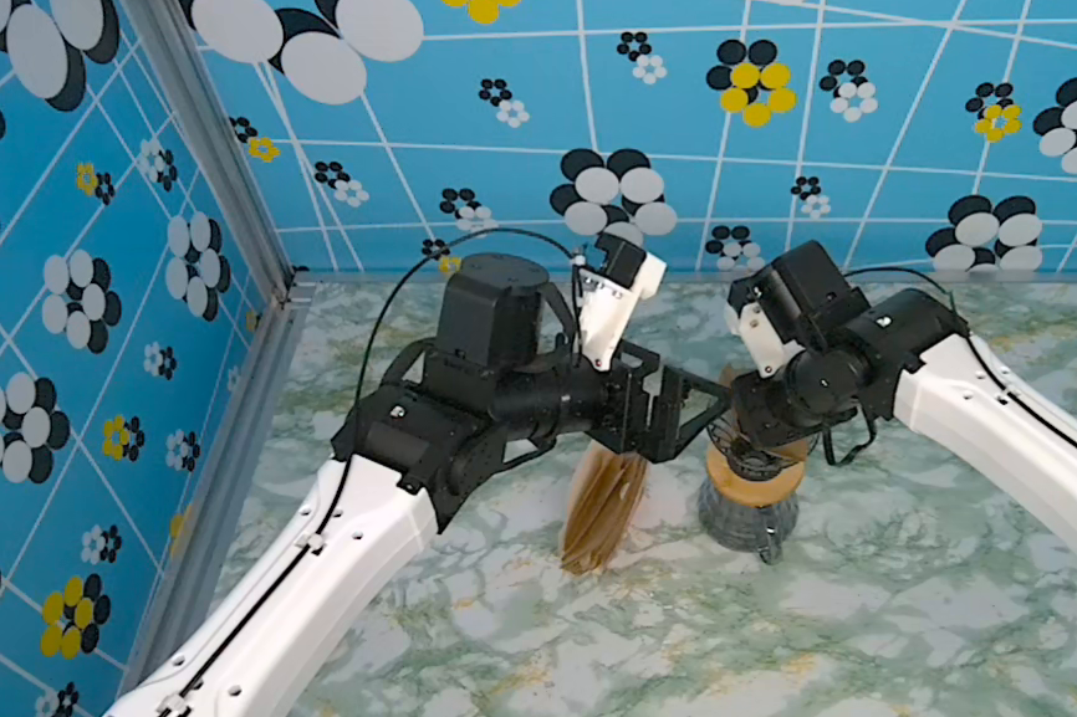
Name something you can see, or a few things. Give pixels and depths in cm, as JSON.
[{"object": "clear glass carafe", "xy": [764, 529], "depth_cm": 90.1}, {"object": "round wooden dripper holder", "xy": [755, 493], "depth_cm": 90.1}]
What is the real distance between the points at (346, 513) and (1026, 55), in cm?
88.6
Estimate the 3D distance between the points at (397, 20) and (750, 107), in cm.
40.7
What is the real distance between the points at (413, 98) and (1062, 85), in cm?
74.6
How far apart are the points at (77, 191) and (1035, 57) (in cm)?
99.6
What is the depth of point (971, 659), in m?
0.904
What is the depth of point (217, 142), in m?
1.064
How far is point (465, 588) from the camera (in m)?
0.953
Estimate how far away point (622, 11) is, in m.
0.987
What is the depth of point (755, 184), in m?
1.171
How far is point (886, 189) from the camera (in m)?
1.168
